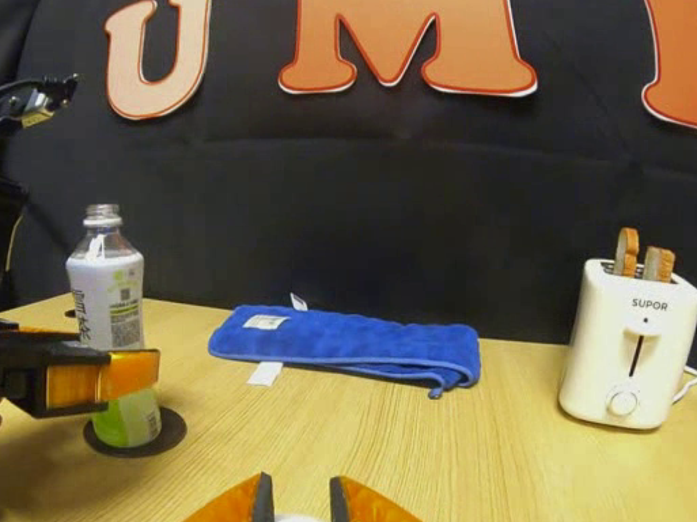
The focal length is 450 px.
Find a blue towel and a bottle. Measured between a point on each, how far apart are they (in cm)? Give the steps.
Blue towel: pixel (416, 352), depth ≈ 52.8 cm
Bottle: pixel (108, 261), depth ≈ 26.5 cm
Offset in the image plane ≈ 28.5 cm
Depth offset = 52.8 - 26.5 = 26.3 cm
Straight-line distance = sqrt(offset in the image plane^2 + depth offset^2) = sqrt(28.5^2 + 26.3^2) = 38.8 cm
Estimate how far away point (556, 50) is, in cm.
39.0
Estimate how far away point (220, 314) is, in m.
0.739
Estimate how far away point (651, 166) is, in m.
0.396
